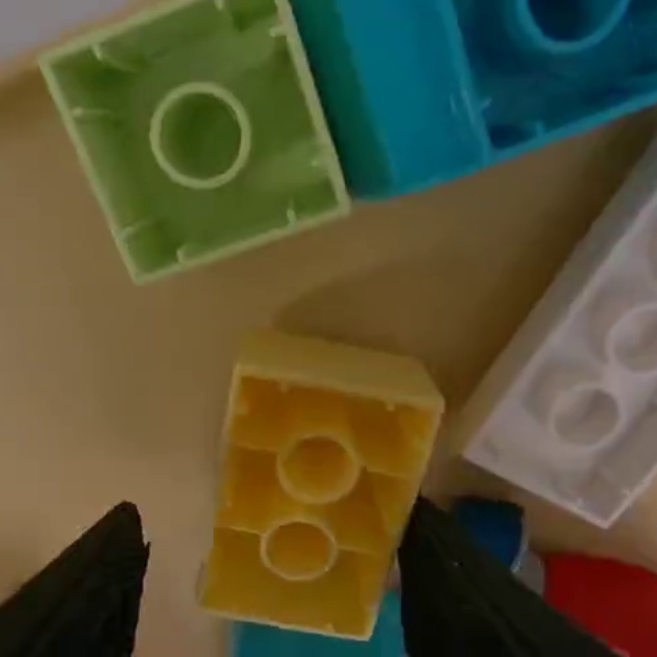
claw alignment to the white block located at (613,368): 0.057 meters right / 0.028 meters up.
range to the upturned yellow block located at (319,468) from gripper tips: 0.016 meters.
the white block located at (613,368) axial distance ahead of gripper: 0.007 meters.
Hand cam up/down from the gripper axis for the green block located at (200,137): Up.
the green block located at (200,137) forward distance from tips along the gripper's axis: 0.012 meters.
the green block located at (200,137) left/right of gripper: Left.
